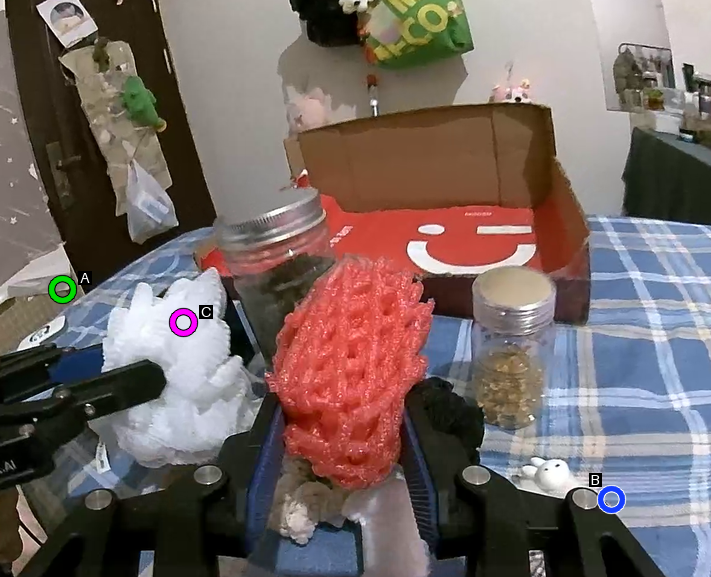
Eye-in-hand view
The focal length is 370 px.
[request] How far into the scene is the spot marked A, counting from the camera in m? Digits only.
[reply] 0.979
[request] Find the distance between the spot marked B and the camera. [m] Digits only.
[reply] 0.121
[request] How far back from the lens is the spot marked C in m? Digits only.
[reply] 0.156
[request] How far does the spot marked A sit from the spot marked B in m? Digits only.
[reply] 1.408
